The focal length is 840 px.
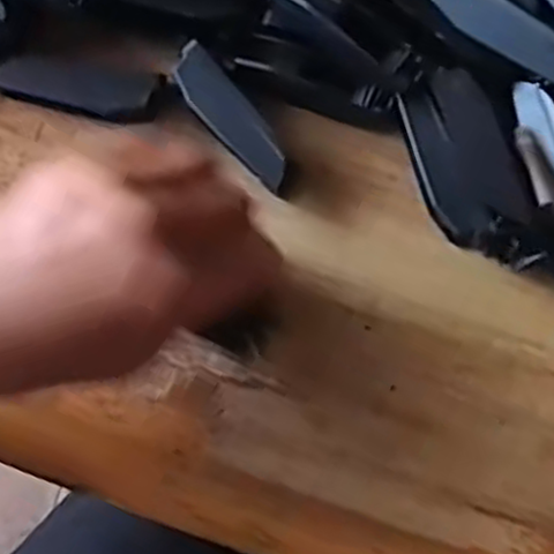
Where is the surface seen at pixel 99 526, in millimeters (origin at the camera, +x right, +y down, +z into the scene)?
(-97, 137, 458)

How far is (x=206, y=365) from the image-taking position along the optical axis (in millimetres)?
324

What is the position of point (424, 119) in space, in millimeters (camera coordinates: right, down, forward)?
(58, -62, 331)

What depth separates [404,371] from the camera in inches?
12.94

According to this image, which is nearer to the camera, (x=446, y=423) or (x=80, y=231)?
(x=80, y=231)

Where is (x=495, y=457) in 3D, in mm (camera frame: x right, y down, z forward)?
(83, 68, 321)

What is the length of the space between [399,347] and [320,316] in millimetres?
34

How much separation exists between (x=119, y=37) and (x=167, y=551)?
0.26 metres

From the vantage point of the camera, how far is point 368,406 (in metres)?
0.33

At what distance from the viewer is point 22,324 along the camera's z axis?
249 mm

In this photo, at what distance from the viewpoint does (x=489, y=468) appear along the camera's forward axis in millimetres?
320

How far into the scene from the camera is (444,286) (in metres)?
0.34

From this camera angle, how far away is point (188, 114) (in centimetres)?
34.0

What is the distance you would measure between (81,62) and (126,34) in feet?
0.07

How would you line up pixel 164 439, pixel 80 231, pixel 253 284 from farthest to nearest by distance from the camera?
1. pixel 164 439
2. pixel 253 284
3. pixel 80 231

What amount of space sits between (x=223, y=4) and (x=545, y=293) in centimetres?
17.4

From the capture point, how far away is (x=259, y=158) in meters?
0.33

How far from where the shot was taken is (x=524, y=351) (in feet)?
1.09

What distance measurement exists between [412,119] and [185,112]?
0.301 feet

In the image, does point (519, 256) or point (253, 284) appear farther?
point (519, 256)

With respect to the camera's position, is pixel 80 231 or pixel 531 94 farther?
pixel 531 94

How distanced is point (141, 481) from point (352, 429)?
8.3 cm

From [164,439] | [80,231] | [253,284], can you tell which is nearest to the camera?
[80,231]
